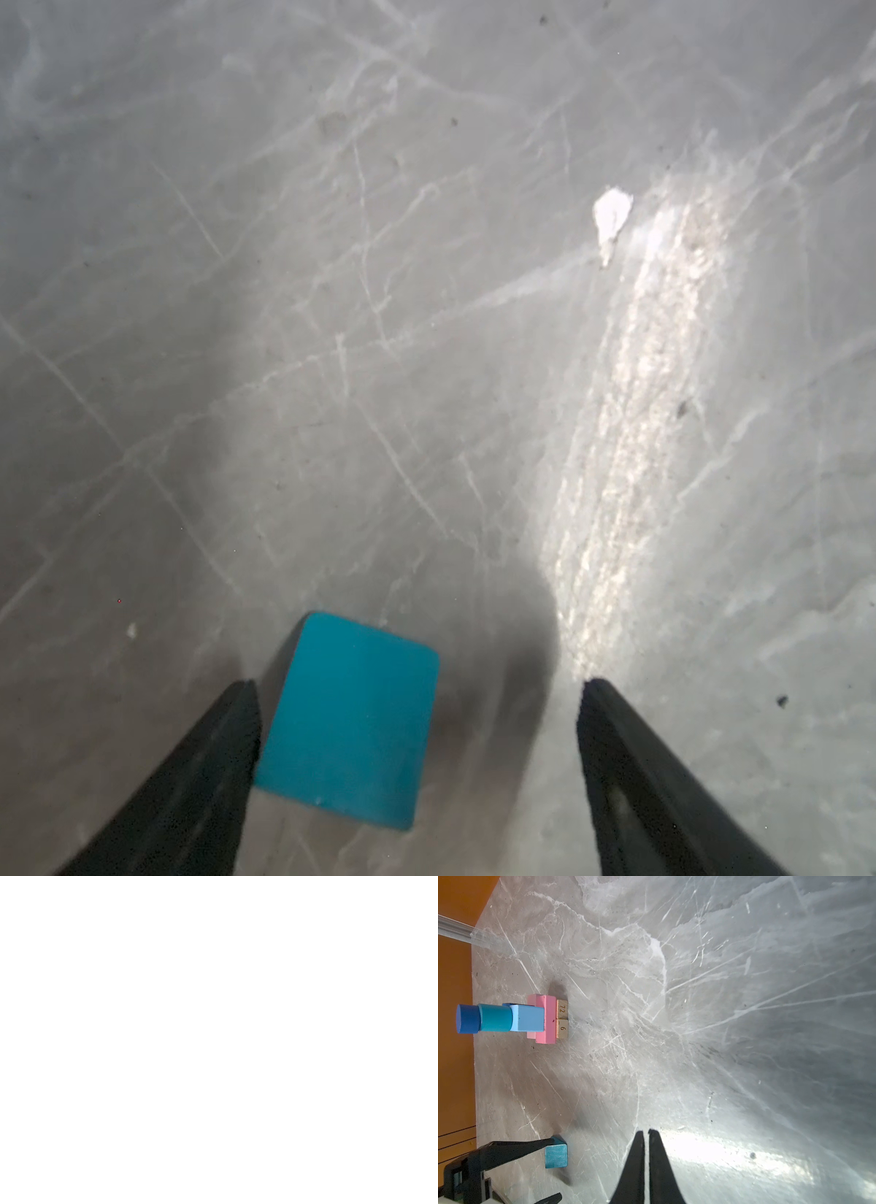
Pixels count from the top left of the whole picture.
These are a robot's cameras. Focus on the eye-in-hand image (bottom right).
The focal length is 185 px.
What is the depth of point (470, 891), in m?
0.512
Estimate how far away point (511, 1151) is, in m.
0.221
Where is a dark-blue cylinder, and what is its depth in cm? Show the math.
Position in the image: (467, 1019)
Endpoints: (468, 1005), (468, 1033)
Size in pixels = 1033 − 1005 = 28 px
Real size ≈ 2.9 cm
Depth = focal length × real size / size in pixels = 185 × 2.9 / 28 = 19.2 cm
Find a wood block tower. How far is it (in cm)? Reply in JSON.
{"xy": [517, 1018], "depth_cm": 21.8}
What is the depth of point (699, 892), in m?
0.147
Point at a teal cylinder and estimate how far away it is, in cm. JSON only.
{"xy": [494, 1018], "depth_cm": 21.2}
